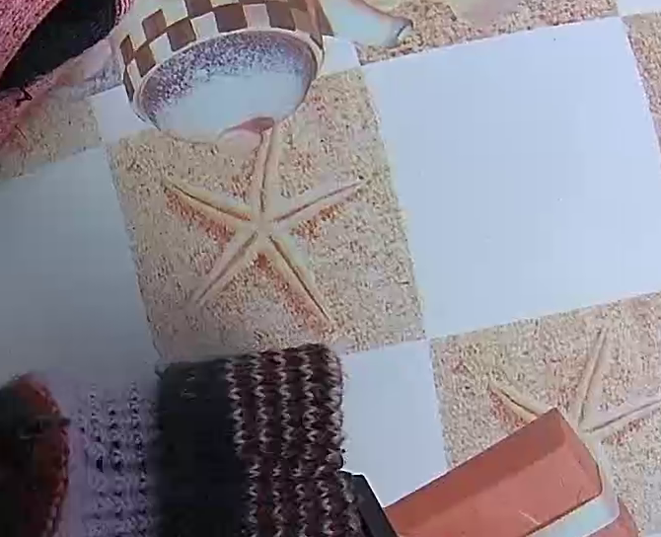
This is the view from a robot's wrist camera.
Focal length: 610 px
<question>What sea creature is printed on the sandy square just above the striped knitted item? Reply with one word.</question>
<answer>Starfish</answer>
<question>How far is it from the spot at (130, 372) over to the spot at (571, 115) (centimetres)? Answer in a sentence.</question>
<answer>It comes to 12.6 cm.</answer>
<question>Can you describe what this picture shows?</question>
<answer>A knitted item with dark and light stripes and a reddish-orange block-like object lie on a surface printed with white squares and sandy squares showing sea creatures, with a checkered, bowl-like object at the top.</answer>
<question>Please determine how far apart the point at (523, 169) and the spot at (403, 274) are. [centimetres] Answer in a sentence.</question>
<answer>I'd say 3.7 cm.</answer>
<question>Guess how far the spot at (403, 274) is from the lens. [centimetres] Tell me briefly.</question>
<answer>Maybe 13.9 cm.</answer>
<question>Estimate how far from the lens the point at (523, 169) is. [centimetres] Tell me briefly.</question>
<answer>Estimated at 13.3 cm.</answer>
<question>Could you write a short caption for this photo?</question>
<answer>Striped knitwear and a reddish-orange object on a beach-themed checked surface.</answer>
